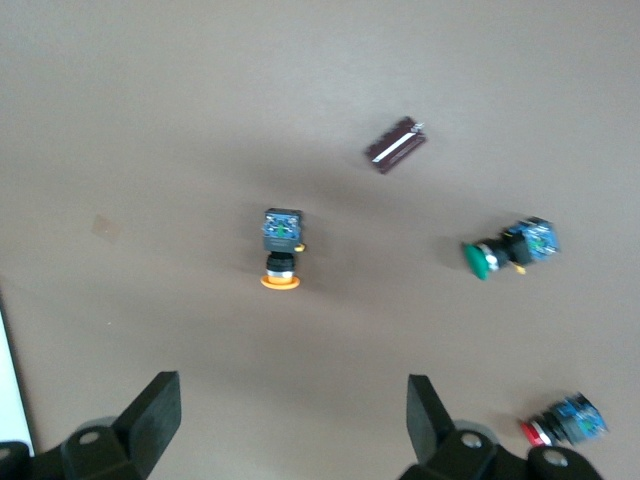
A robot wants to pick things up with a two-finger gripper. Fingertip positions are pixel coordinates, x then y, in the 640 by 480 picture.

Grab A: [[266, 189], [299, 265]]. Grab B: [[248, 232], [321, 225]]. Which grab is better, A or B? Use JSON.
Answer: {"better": "B", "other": "blocked"}

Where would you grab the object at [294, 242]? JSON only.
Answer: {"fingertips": [[258, 226], [312, 227]]}

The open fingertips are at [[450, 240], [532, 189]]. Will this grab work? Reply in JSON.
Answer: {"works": false, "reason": "misses"}

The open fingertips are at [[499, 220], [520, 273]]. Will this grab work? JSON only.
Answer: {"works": true}

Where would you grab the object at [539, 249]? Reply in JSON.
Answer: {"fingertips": [[498, 221], [515, 274]]}

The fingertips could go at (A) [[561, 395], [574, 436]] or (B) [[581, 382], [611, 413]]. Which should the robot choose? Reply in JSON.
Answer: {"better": "A", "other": "slips"}

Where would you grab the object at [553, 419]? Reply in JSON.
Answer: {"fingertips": [[541, 398], [563, 445]]}

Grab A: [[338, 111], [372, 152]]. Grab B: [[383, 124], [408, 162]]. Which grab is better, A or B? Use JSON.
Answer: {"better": "B", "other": "finger_hits_object"}

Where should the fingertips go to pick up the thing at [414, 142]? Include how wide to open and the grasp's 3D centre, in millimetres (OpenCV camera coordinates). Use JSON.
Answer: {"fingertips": [[377, 124], [410, 165]], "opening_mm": 51, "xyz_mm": [68, -92, 367]}

